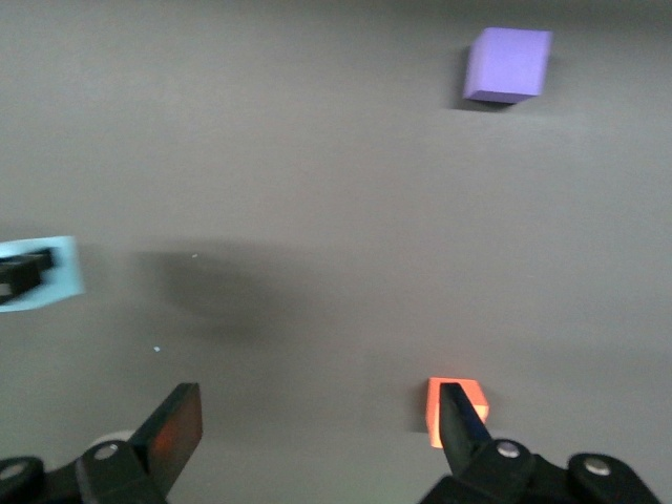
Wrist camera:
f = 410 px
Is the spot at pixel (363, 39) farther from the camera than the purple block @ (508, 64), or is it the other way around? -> spot at pixel (363, 39)
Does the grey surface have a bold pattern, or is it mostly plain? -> Mostly plain, with soft shadows
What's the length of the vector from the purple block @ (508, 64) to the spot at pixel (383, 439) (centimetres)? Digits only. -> 49.0
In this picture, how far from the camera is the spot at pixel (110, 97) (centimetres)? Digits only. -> 49.6
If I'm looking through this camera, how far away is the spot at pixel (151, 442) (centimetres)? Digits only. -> 11.4
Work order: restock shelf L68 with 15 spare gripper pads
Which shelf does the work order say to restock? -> Shelf L68
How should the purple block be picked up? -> Grip it gently by two opposite sides
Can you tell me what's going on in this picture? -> Black gripper parts reach over a plain grey surface with a purple block, an orange block and a light blue object on it.
